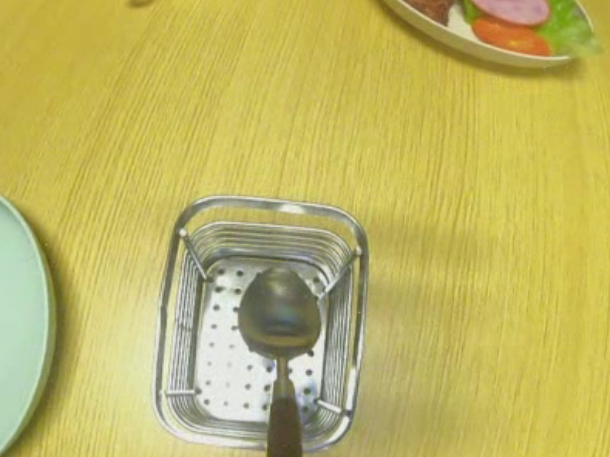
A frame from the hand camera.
What's the camera's distance to point (x=213, y=98), in m?
Answer:
0.346
Estimate how far from the lens the round wooden table near (x=482, y=287) is. (Unit: m)
Answer:
0.299
How far off is point (x=437, y=355) from whoever took this picture, in m?
Answer:
0.279
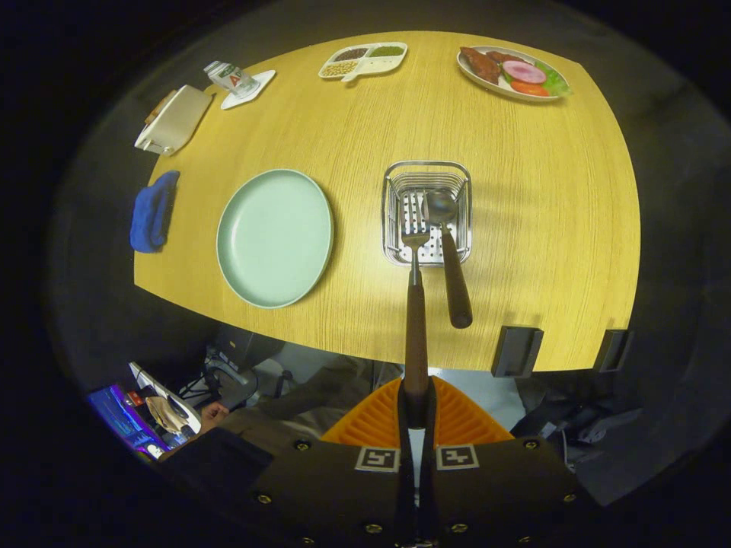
What's the camera's distance to the round wooden table near (x=528, y=228), in m?
Answer:
0.261
Estimate how far from the lens the pale green plate near (x=274, y=237) is. (Unit: m)
Answer:
0.358
How far off is point (x=502, y=250) from whoever took this picture, in m?
Answer:
0.272
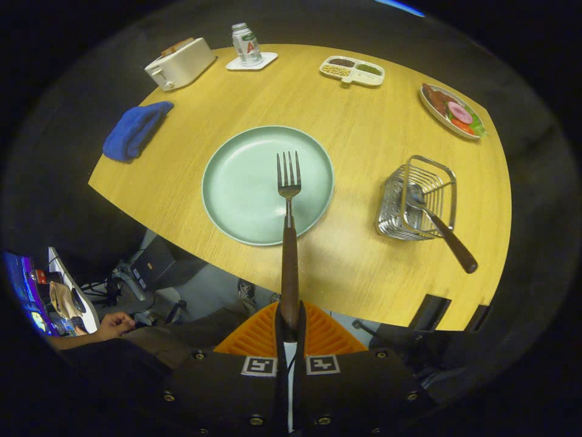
What's the camera's distance to point (x=174, y=94), in m?
Answer:
0.412
Estimate how far from the lens the wooden table near (x=355, y=267) is. (Unit: m)
Answer:
0.280
How far off is the spoon near (x=439, y=224) from whoever took this picture, in m?
Answer:
0.175
